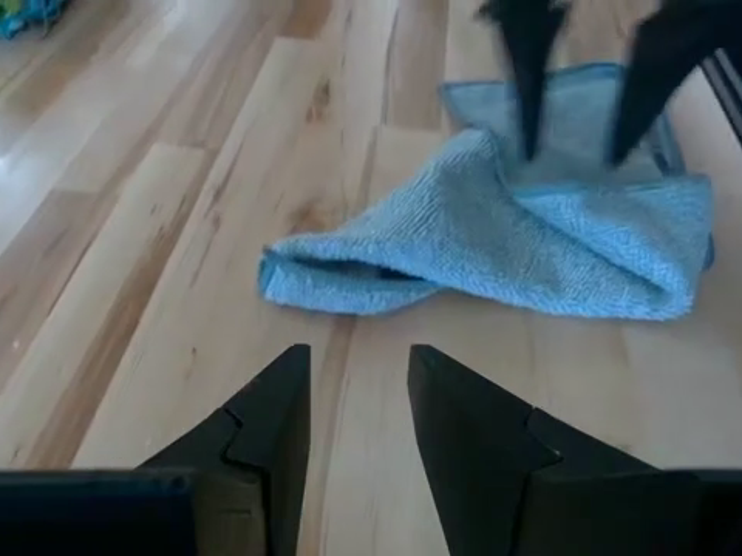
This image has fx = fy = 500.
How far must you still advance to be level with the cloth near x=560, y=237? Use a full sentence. For the fingertips to be even with the cloth near x=560, y=237, the arm must advance 138 millimetres.
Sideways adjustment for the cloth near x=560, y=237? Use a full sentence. The left/right gap between the gripper fingers and the cloth near x=560, y=237 measures 105 millimetres right.
